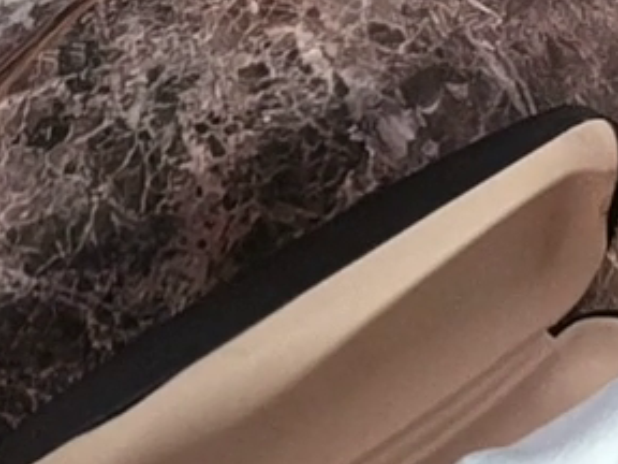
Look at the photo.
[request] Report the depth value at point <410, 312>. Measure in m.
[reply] Approx. 0.153 m
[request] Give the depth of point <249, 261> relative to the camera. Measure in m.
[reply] Approx. 0.171 m
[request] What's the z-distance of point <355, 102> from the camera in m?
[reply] Approx. 0.188 m
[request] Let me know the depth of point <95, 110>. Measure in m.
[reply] Approx. 0.169 m
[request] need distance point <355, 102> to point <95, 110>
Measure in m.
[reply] Approx. 0.065 m
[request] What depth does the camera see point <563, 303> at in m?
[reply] Approx. 0.177 m
